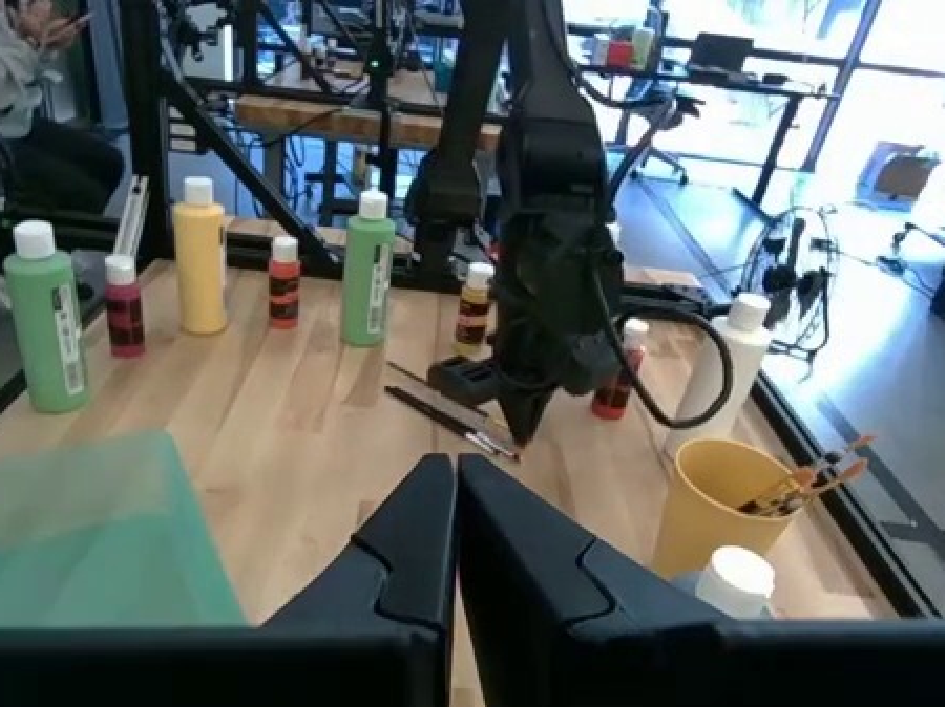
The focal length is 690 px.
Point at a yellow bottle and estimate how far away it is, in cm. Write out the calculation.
Position in the image: (200, 231)
Edge pixels: (195, 177), (205, 334)
Size in the image = sqrt((205 - 195)^2 + (334 - 177)^2) = 157 px
Actual size: about 16.2 cm
Distance = focal length * actual size / size in the image = 690 * 16.2 / 157 = 71.2 cm
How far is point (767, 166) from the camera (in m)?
4.239
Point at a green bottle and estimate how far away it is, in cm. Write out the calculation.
Position in the image: (40, 280)
Edge pixels: (29, 221), (65, 410)
Size in the image = sqrt((65 - 29)^2 + (410 - 221)^2) = 192 px
Actual size: about 16.3 cm
Distance = focal length * actual size / size in the image = 690 * 16.3 / 192 = 58.6 cm
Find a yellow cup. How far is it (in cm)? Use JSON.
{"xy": [727, 470], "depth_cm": 47.7}
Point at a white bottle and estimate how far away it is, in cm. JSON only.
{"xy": [736, 586], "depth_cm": 36.7}
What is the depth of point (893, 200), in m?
4.469
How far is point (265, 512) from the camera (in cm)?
51.8
